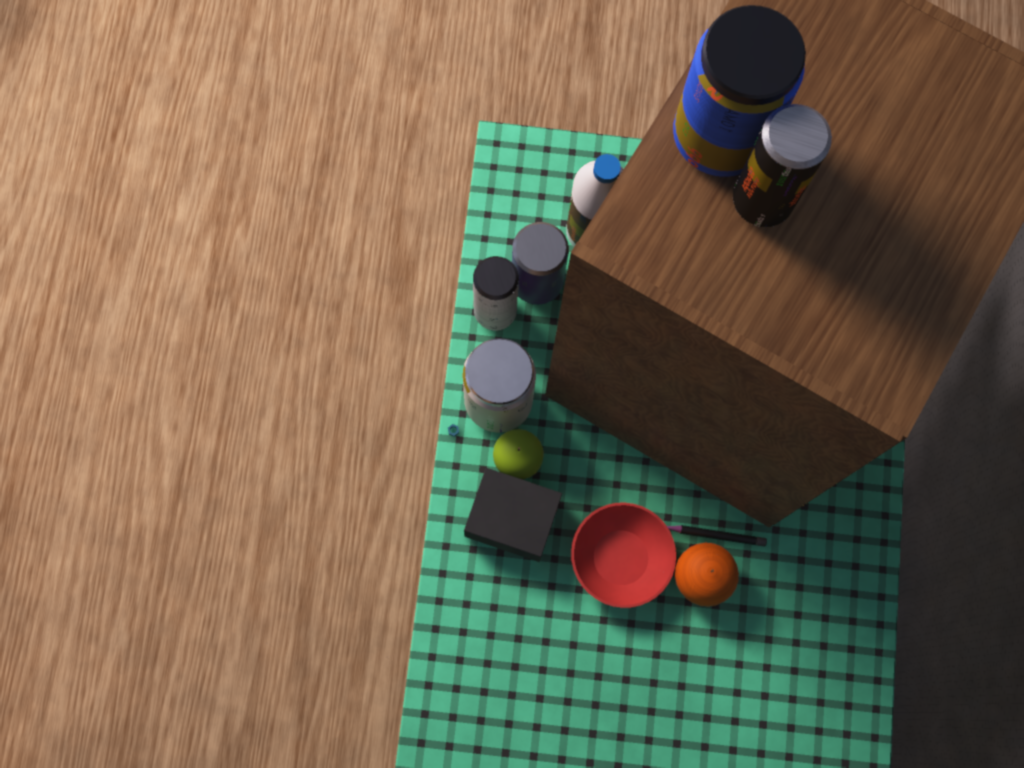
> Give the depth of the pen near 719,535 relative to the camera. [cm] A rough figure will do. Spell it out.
One hundred fifty-nine centimetres
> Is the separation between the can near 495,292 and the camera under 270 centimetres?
Yes
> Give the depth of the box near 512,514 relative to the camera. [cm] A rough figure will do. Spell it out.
One hundred fifty-four centimetres
